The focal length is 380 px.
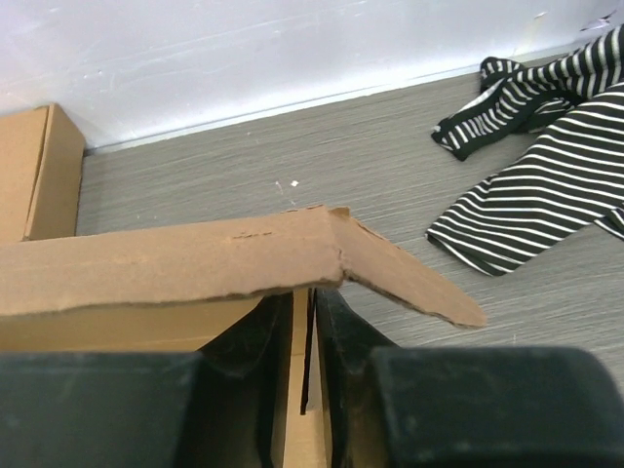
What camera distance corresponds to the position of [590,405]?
0.03 meters

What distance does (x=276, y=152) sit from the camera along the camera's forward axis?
44.1cm

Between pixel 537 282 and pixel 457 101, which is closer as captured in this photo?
pixel 537 282

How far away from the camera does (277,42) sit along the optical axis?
415 millimetres

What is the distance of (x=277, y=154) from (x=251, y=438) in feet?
1.31

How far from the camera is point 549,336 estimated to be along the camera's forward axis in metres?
0.31

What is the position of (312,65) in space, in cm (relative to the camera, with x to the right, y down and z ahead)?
(0.7, -20.2, 44.6)

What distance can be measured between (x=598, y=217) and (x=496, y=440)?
37.8cm

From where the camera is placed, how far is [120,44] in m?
0.39

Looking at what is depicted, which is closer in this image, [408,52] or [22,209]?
[22,209]

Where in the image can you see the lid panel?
[166, 263]

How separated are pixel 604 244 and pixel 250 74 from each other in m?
0.40

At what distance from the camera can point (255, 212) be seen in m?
0.41

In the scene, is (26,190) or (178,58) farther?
(178,58)

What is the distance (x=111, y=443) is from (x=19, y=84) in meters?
0.52

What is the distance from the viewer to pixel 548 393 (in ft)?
0.10

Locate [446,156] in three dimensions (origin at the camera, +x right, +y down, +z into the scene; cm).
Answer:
(14.8, -8.7, 40.6)

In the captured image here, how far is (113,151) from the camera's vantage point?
0.48 metres
